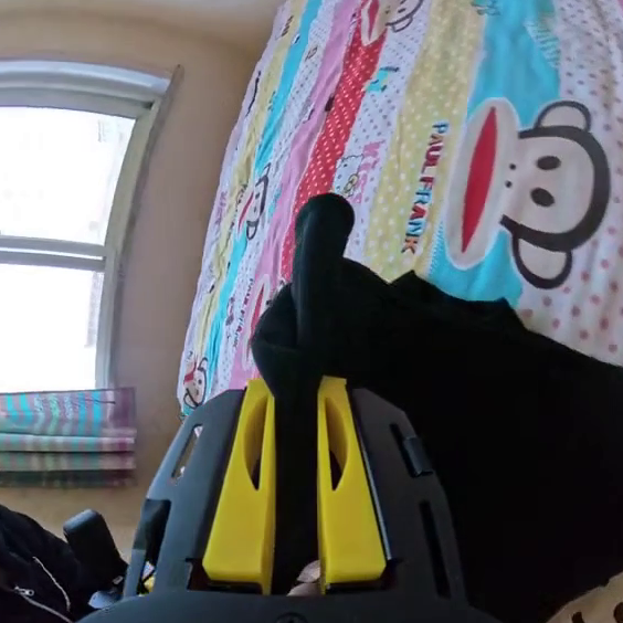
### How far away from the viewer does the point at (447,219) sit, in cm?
It's roughly 31cm from the lens.

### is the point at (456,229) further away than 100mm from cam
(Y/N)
Y

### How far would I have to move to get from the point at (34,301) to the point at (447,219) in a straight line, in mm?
1705mm or so.

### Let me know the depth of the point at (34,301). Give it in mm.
1153mm, roughly.

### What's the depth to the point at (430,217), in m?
It's roughly 0.33m from the lens.

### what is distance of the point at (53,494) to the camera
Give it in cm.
Looks like 97cm.

